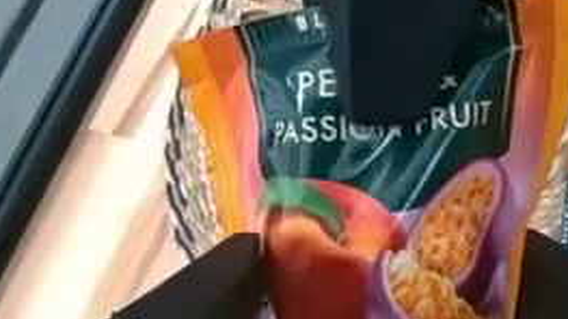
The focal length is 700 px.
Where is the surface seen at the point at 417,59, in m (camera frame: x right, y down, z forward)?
(0.017, -0.013, 0.090)

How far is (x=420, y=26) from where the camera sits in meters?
0.090

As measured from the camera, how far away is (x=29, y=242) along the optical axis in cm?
43.1

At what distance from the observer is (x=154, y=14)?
475 millimetres

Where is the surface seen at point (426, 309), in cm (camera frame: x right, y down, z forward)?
(2.0, 2.1, 9.7)

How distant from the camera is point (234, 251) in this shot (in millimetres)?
98

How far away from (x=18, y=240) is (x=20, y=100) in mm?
1539

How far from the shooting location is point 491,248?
9.5 cm

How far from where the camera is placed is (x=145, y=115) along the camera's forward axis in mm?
436

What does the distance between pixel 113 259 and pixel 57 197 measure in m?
0.069

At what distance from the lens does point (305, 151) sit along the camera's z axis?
0.313 feet

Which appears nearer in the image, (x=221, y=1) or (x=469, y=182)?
(x=469, y=182)

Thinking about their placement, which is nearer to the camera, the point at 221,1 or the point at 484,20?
the point at 484,20

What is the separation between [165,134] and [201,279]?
0.337m

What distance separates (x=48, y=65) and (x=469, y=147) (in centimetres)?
191.3

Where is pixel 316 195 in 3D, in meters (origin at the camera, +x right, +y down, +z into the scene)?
(0.005, 0.005, 0.096)

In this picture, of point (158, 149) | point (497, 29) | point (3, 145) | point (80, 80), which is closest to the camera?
point (497, 29)

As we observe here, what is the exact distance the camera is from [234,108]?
0.316ft

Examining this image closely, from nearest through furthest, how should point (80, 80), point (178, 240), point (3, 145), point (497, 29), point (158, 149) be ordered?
point (497, 29), point (178, 240), point (158, 149), point (80, 80), point (3, 145)

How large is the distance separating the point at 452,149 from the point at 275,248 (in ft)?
0.092

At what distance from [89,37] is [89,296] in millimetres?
176

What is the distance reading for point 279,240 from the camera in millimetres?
98

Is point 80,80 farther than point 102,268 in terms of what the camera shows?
Yes
